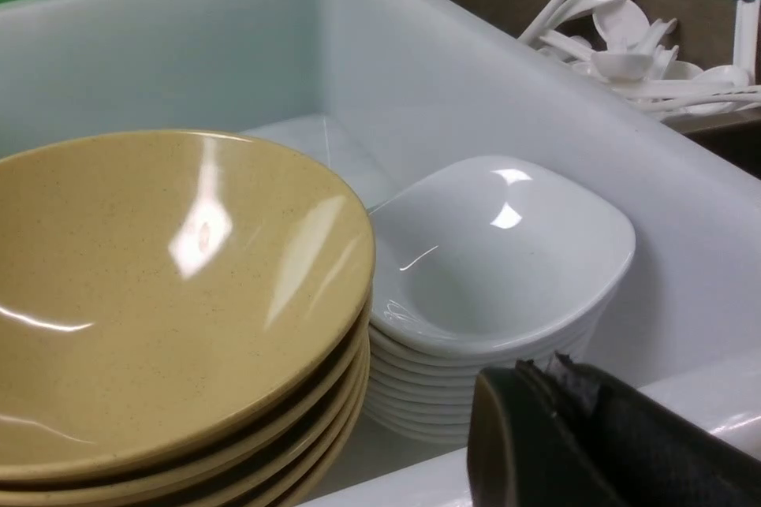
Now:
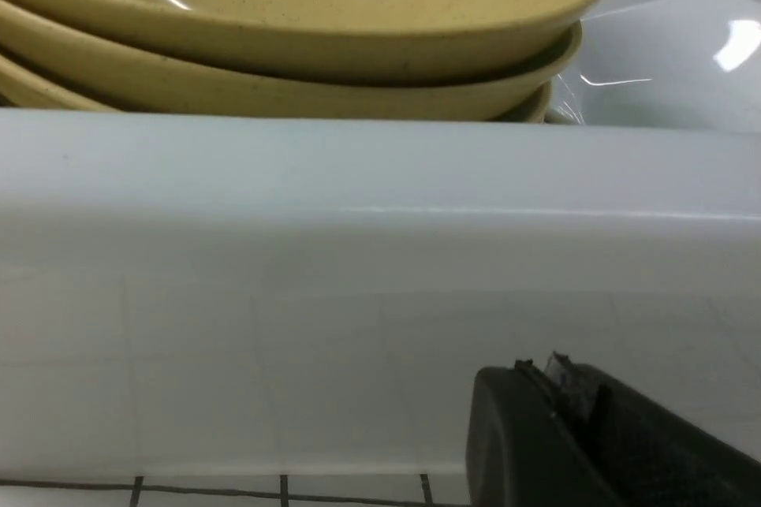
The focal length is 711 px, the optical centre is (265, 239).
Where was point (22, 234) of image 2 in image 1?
out of view
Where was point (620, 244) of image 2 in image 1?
out of view
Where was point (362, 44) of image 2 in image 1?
[194, 433]
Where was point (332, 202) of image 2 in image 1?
out of view
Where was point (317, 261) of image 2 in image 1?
out of view
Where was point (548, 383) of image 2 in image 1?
on the gripper
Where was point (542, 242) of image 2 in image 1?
out of view
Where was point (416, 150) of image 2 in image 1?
out of view
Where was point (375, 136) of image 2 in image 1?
out of view
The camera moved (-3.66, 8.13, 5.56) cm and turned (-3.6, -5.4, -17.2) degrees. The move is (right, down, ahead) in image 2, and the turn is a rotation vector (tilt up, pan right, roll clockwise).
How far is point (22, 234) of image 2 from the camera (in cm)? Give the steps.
Same point in image 1: out of view, so can't triangulate
Estimated depth ≈ 11.8 cm
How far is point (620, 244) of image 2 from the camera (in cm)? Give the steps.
Same point in image 1: out of view, so can't triangulate
Estimated depth ≈ 12.0 cm
